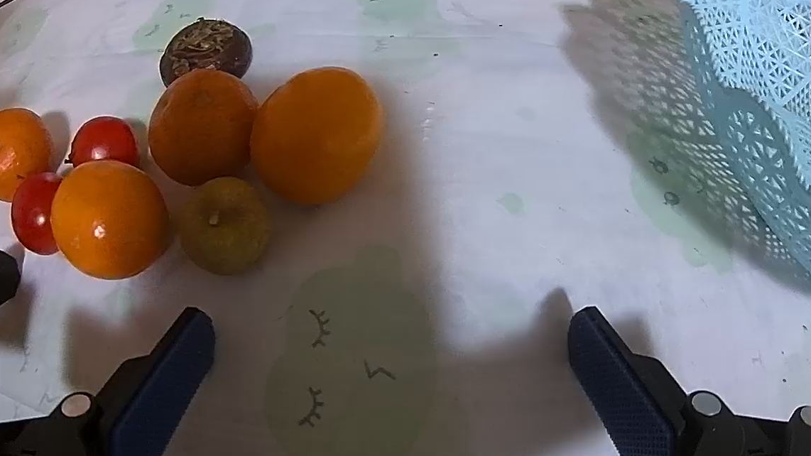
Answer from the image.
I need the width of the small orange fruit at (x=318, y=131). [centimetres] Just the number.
3.5

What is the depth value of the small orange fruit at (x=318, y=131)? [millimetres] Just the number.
116

